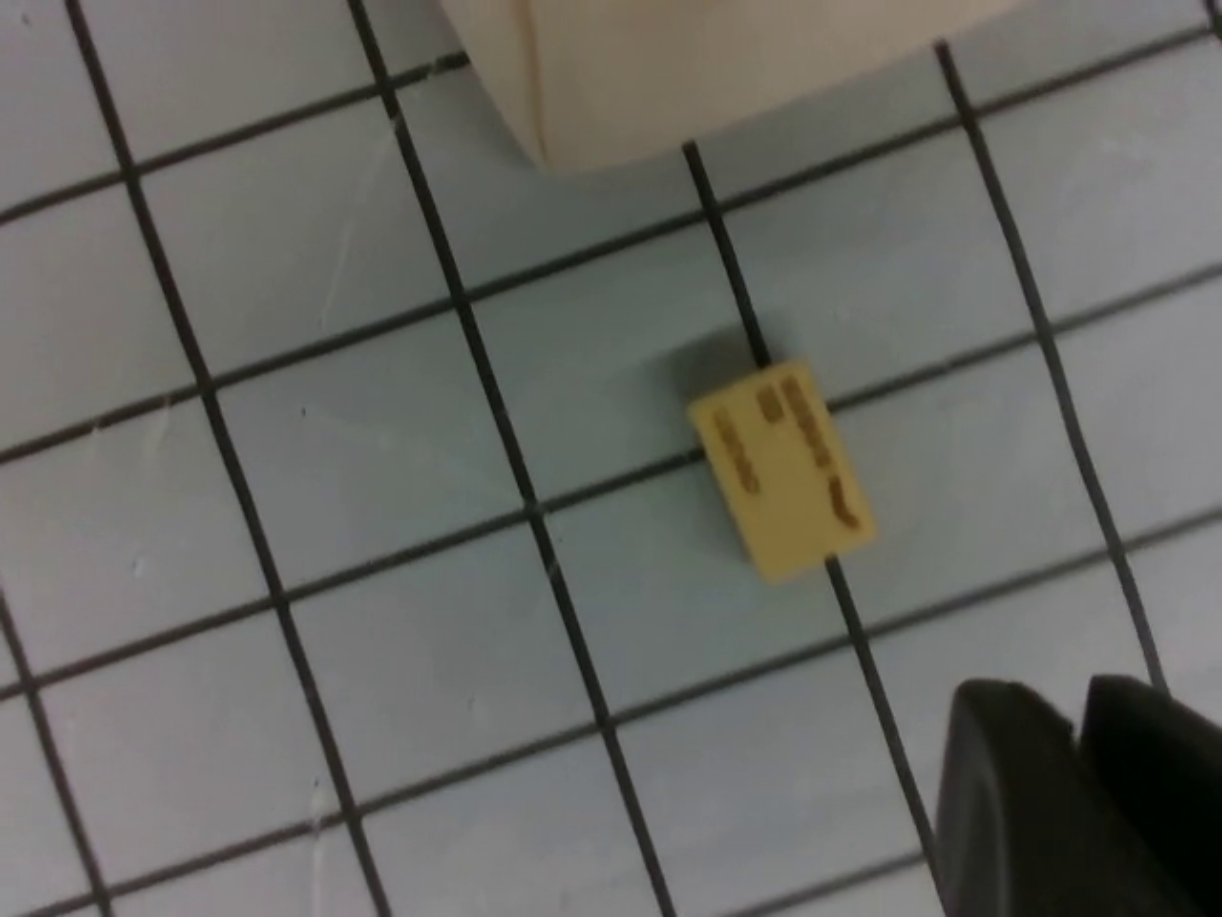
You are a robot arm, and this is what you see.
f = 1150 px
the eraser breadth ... 23 mm
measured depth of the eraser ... 205 mm
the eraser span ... 36 mm
